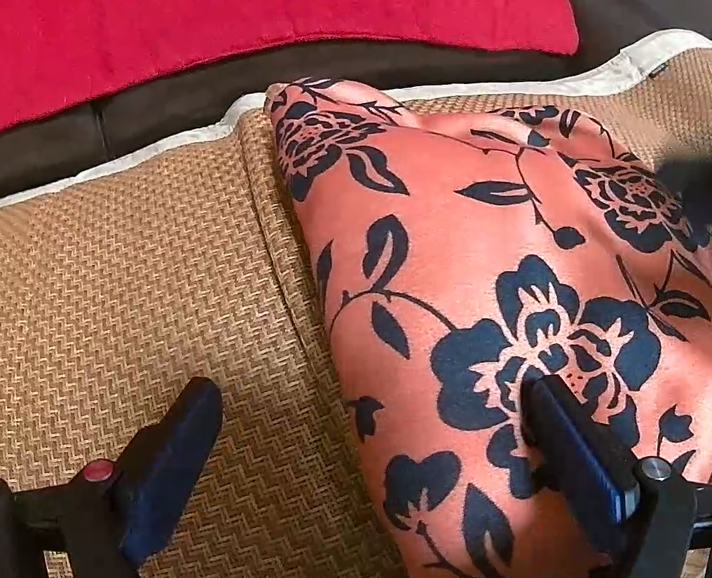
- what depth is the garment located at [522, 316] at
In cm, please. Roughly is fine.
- 13 centimeters
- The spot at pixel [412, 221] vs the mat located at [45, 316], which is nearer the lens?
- the spot at pixel [412, 221]
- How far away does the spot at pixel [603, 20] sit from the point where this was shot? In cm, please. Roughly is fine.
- 53 centimeters
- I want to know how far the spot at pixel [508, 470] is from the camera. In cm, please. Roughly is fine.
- 10 centimeters
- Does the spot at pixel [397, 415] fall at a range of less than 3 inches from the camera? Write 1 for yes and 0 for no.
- 0
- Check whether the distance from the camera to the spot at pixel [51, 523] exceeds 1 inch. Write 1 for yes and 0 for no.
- 1
